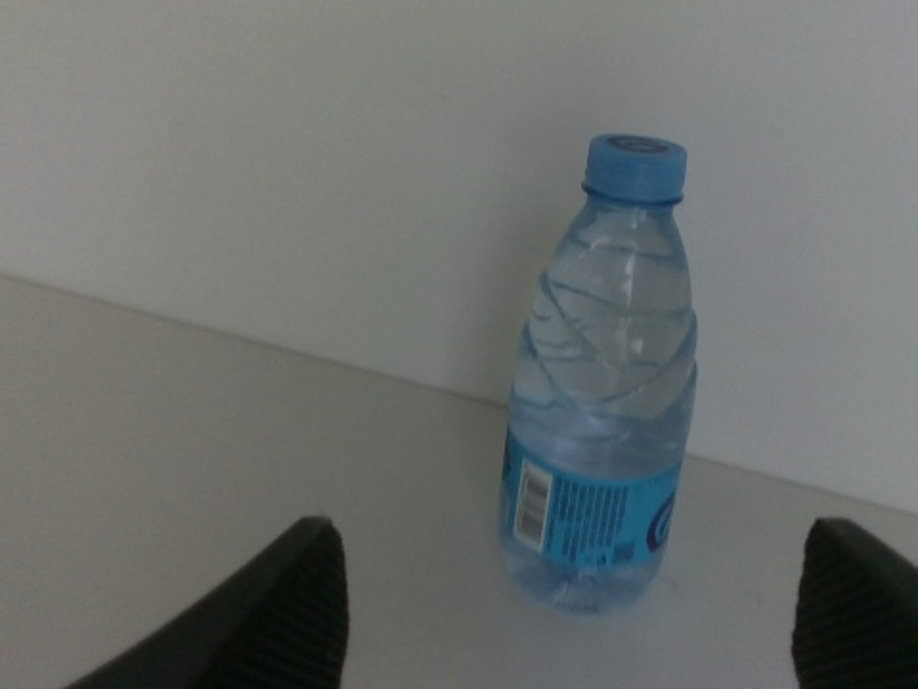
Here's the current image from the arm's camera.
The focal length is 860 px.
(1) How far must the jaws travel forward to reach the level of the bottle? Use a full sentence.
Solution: For the fingertips to be even with the bottle, the arm must advance 17.0 cm.
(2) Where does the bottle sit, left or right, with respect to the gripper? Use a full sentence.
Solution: The bottle is positioned to the gripper's right.
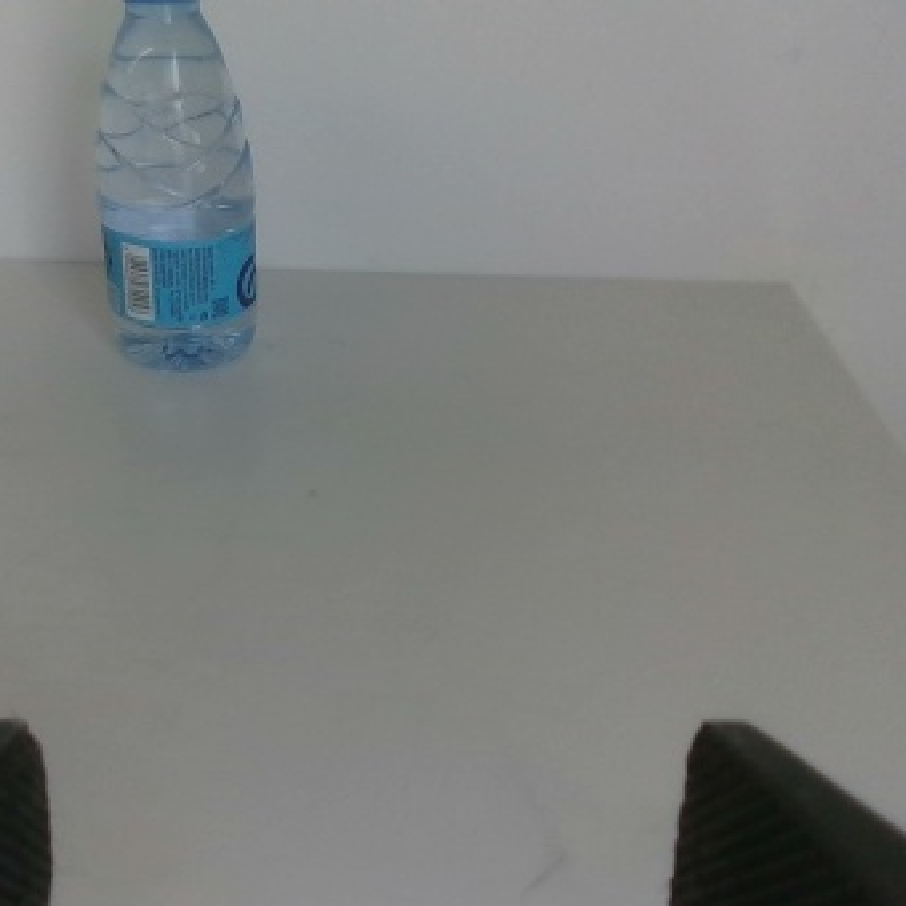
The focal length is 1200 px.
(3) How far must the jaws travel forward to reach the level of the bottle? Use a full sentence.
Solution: For the fingertips to be even with the bottle, the arm must advance 40.1 cm.
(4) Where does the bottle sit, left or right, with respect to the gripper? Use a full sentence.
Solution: The bottle is positioned to the gripper's left.
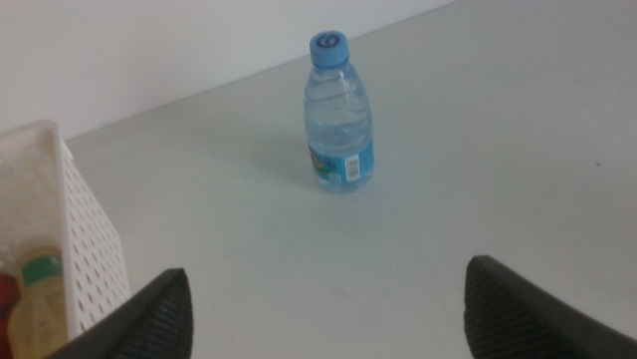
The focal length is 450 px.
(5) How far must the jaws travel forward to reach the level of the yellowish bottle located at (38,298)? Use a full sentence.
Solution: For the fingertips to be even with the yellowish bottle located at (38,298), the arm must advance 20.6 cm.
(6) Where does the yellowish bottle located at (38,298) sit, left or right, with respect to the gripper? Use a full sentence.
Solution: The yellowish bottle located at (38,298) is positioned to the gripper's left.
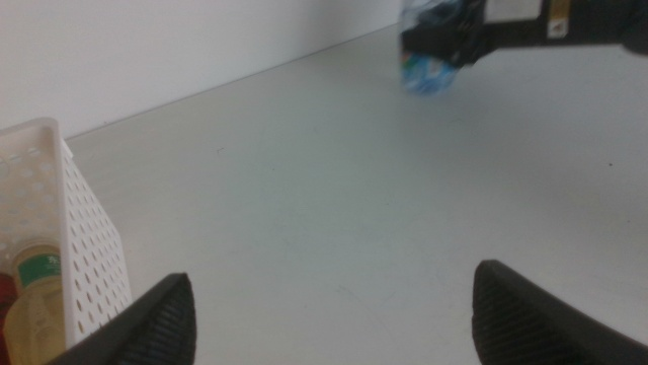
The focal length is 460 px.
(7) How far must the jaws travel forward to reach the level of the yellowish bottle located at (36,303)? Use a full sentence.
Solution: For the fingertips to be even with the yellowish bottle located at (36,303), the arm must advance 20.0 cm.
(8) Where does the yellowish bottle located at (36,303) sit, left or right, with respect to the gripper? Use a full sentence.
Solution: The yellowish bottle located at (36,303) is positioned to the gripper's left.
